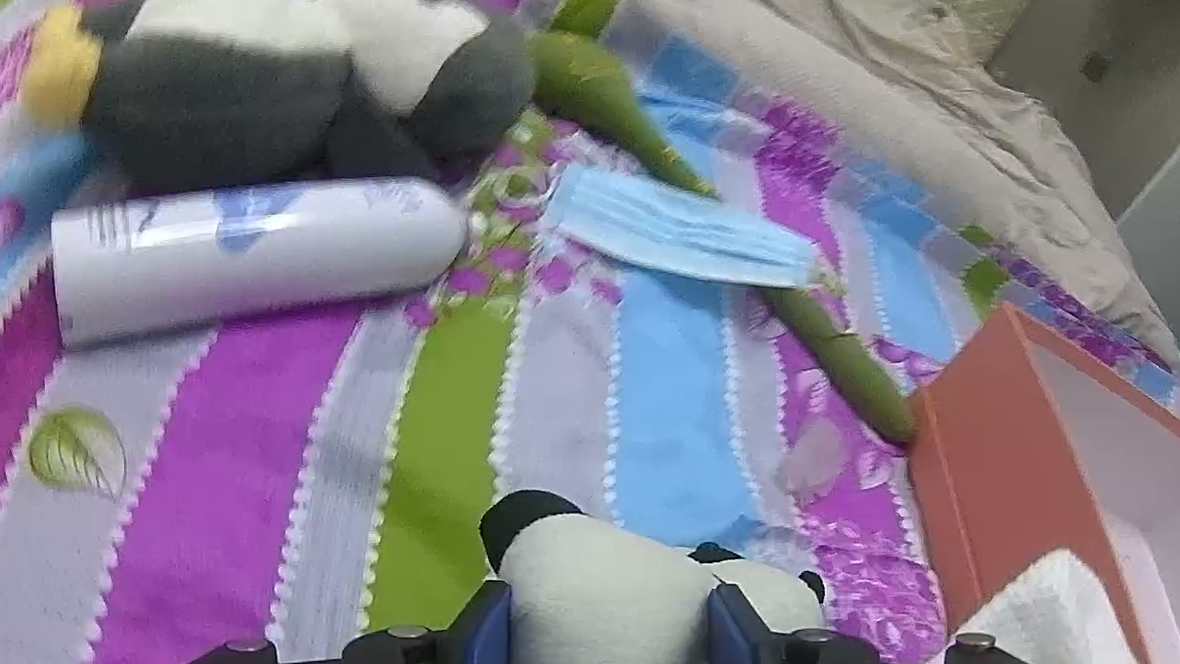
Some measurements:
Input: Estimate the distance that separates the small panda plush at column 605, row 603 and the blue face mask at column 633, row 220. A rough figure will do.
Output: 384 millimetres
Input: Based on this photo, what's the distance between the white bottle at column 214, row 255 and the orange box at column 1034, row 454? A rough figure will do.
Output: 430 millimetres
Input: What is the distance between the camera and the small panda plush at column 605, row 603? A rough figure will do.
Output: 138 millimetres
